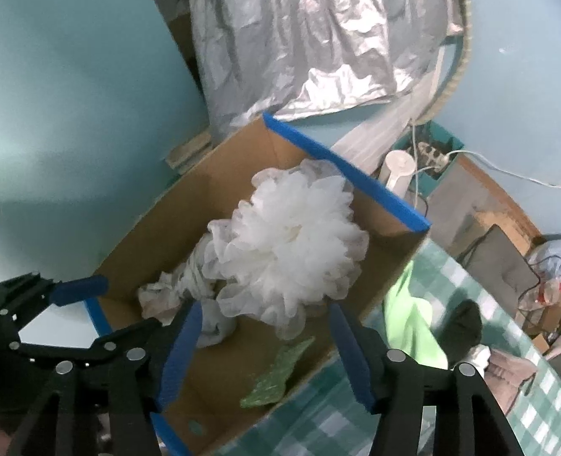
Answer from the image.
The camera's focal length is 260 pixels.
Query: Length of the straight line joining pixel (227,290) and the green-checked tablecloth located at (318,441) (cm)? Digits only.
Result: 21.0
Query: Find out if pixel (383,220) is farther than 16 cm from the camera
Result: yes
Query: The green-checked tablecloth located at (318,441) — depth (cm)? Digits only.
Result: 22.1
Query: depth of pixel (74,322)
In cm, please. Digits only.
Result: 41.4
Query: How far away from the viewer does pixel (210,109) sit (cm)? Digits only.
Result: 33.4
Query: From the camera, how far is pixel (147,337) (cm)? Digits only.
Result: 13.7
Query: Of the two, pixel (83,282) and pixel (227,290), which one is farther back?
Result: pixel (227,290)
